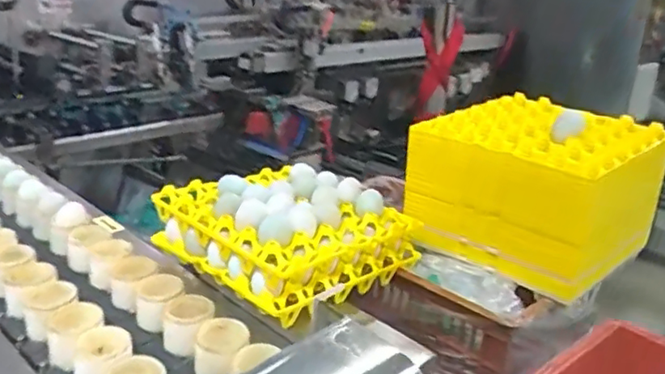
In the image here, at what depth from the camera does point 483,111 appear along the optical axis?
0.925 metres

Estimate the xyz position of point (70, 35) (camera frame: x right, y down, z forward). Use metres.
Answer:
(-0.711, -0.412, 1.674)

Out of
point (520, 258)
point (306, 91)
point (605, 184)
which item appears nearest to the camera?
point (605, 184)

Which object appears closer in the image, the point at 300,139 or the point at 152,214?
the point at 300,139

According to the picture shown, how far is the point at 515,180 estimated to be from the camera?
0.789 meters

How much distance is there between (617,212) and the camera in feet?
2.696

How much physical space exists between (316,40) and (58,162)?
2.493ft

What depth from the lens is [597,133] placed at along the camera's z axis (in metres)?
0.829

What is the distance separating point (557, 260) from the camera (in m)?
0.800

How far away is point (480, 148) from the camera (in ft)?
2.639

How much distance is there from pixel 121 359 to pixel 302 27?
1.331 meters

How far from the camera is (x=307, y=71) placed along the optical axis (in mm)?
1710

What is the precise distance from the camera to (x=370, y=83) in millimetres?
1956

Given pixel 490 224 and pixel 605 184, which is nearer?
pixel 605 184

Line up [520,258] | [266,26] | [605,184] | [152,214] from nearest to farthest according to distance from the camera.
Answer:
[605,184] < [520,258] < [266,26] < [152,214]

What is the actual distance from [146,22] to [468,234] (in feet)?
4.173

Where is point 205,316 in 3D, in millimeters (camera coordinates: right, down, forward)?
(-154, 156, 746)

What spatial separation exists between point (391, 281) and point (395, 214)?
97 millimetres

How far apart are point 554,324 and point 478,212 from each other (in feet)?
0.580

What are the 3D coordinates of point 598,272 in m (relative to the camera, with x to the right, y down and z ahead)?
(0.368, 0.118, 0.854)

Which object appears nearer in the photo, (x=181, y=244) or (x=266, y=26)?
(x=181, y=244)

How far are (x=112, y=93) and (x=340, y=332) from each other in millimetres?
1176

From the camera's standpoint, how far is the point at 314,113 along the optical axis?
1.789m
